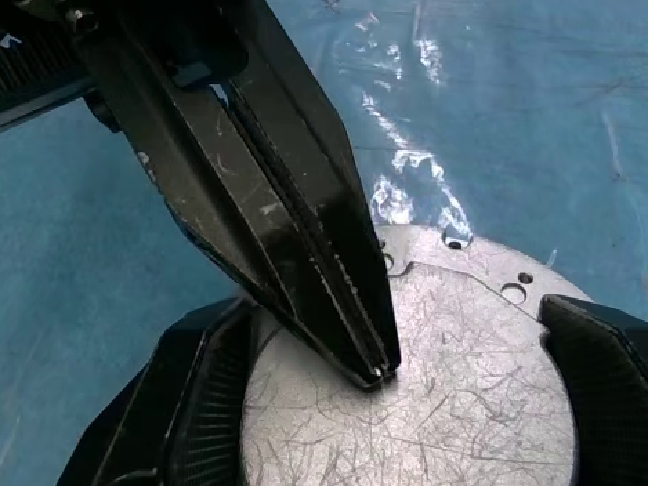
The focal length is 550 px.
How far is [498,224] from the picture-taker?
15.9 centimetres

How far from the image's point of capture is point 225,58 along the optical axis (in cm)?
9.1

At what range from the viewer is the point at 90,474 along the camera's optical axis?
0.060 m

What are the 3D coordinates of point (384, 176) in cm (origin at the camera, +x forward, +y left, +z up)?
(17.2, -1.9, 2.1)

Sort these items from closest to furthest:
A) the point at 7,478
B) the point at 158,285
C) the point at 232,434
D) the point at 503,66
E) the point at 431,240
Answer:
1. the point at 232,434
2. the point at 431,240
3. the point at 7,478
4. the point at 158,285
5. the point at 503,66

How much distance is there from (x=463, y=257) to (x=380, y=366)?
1.28 inches

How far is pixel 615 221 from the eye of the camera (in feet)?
0.520

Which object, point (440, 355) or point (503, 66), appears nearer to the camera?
point (440, 355)

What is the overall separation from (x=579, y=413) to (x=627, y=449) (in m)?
0.012

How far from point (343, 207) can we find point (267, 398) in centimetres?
3.2

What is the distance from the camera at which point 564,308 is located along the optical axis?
0.088 m

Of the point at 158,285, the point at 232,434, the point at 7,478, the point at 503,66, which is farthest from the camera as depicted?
the point at 503,66

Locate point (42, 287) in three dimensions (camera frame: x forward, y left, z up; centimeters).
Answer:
(15.7, 8.1, -1.3)

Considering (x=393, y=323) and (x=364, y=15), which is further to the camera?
(x=364, y=15)

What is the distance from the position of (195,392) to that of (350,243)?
0.032 m

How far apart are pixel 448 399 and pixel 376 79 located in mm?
140

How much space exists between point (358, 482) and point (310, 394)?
0.60 inches

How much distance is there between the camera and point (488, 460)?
76mm

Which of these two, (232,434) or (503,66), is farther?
(503,66)

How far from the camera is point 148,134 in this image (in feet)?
0.279

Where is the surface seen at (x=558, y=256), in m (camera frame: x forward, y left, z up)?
(0.153, -0.067, -0.004)

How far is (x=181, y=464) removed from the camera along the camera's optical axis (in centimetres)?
6.3

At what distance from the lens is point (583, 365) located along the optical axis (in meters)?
0.081
